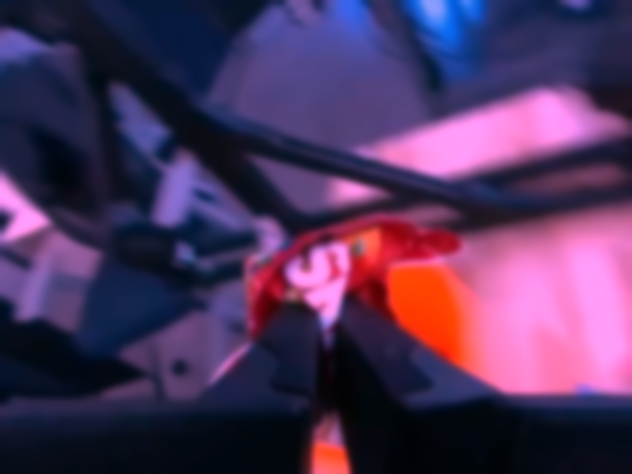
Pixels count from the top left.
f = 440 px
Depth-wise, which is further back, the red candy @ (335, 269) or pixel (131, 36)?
The farther one is pixel (131, 36).
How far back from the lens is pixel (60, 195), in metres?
Roughly 1.222m from the viewpoint.
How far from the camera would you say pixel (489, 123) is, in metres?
It's 0.547m away.
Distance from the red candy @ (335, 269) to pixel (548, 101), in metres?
0.521m or so.
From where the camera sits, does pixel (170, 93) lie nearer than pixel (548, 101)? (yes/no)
yes
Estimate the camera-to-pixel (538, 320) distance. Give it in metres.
That's 0.390m.
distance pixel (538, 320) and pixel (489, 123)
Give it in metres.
About 0.263m, straight-line.
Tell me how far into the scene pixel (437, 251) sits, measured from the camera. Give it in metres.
Estimated at 0.107m.
